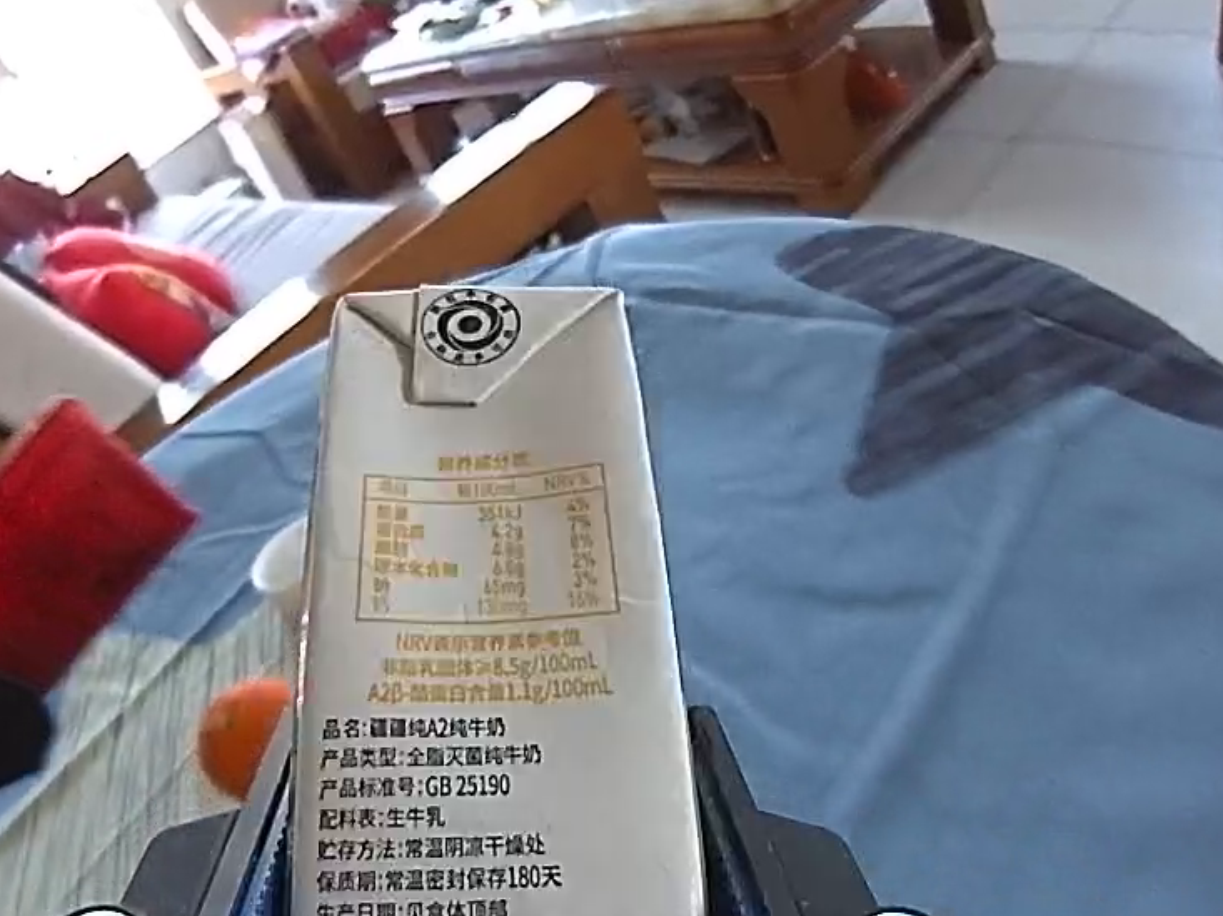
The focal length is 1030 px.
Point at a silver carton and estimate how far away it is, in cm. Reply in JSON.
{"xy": [496, 803], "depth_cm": 9.4}
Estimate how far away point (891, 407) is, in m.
0.305
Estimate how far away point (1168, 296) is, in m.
1.295
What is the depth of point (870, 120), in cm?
188.5
